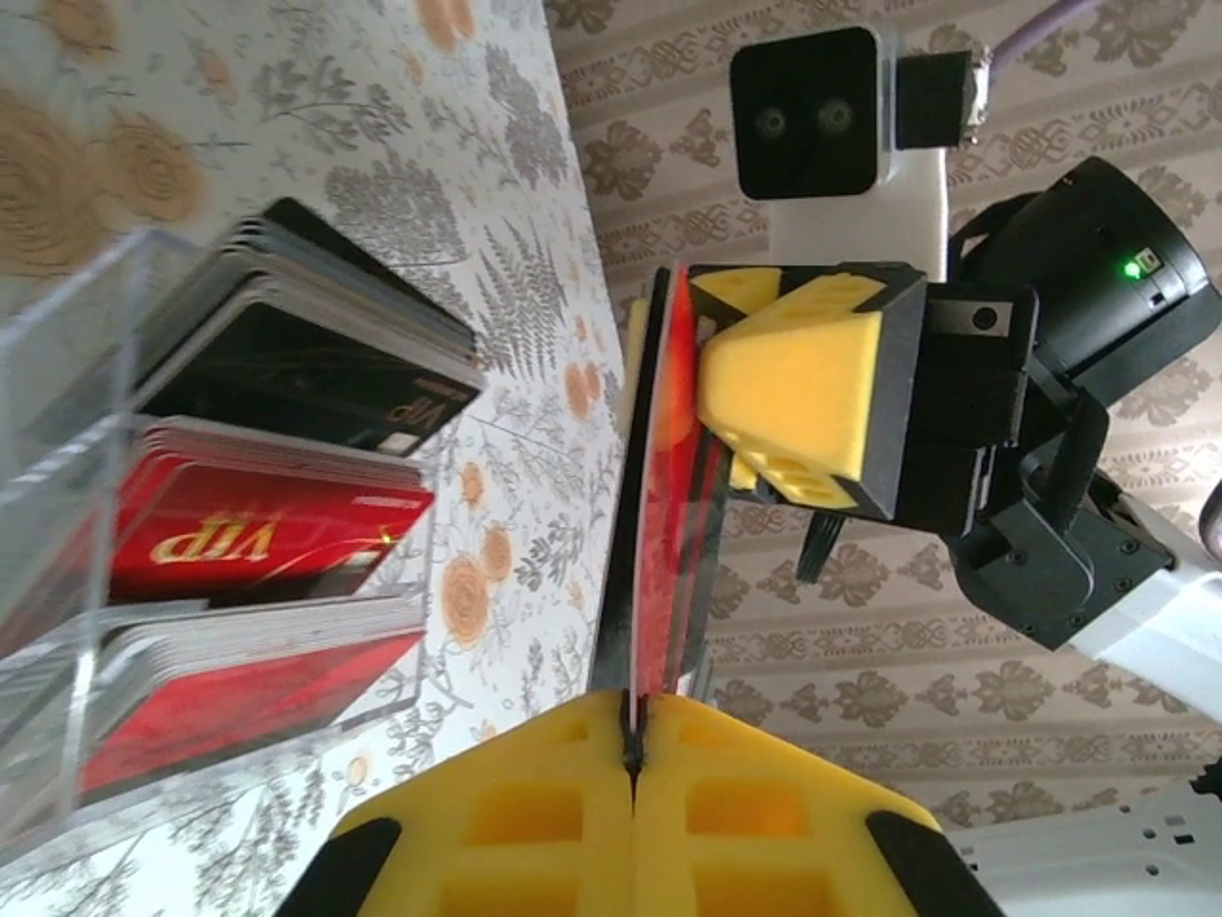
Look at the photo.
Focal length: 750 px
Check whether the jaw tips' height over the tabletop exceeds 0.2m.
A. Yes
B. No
B. No

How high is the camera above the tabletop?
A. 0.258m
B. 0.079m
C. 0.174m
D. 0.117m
C. 0.174m

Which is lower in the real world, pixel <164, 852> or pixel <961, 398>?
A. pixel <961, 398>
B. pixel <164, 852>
B. pixel <164, 852>

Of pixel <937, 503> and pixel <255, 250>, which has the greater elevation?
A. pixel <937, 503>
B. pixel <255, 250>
A. pixel <937, 503>

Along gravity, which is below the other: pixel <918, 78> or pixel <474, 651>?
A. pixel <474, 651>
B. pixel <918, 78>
A. pixel <474, 651>

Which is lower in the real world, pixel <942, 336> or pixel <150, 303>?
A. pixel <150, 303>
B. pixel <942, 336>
A. pixel <150, 303>

